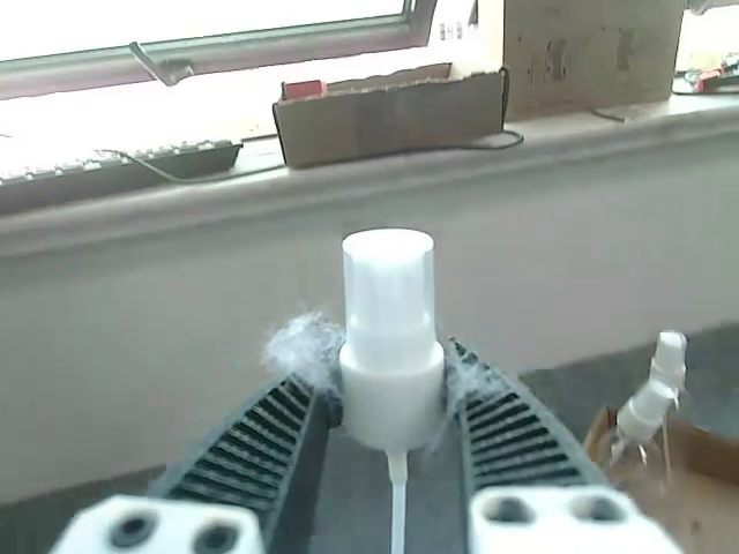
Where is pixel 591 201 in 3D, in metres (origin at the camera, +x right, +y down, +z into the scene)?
(0.212, -0.071, 0.498)

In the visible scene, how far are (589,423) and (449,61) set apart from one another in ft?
1.249

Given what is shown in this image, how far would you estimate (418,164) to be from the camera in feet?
1.371

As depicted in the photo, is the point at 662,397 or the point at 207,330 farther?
the point at 207,330

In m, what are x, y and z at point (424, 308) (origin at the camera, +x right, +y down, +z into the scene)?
(0.012, 0.007, 0.115)

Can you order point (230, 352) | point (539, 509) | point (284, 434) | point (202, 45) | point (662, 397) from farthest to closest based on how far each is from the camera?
point (202, 45) → point (230, 352) → point (662, 397) → point (284, 434) → point (539, 509)

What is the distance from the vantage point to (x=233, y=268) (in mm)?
455

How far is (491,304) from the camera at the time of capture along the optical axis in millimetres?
531

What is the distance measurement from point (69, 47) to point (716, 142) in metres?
0.837

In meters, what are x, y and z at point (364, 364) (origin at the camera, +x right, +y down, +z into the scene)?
(-0.001, 0.020, 0.118)

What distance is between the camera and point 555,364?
22.89 inches

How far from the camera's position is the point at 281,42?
82.2 centimetres

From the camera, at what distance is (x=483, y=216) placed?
0.485 meters

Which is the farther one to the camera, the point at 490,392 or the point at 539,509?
the point at 490,392

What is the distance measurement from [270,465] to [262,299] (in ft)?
1.279

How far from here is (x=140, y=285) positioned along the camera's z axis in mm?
443

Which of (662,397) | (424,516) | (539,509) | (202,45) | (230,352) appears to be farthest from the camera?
(202,45)

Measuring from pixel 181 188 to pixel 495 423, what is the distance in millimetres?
355

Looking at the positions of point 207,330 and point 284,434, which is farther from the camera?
point 207,330

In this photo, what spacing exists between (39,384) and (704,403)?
0.617m

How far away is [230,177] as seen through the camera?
41.9cm

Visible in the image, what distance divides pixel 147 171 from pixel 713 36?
99.3 cm

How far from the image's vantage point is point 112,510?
77 millimetres
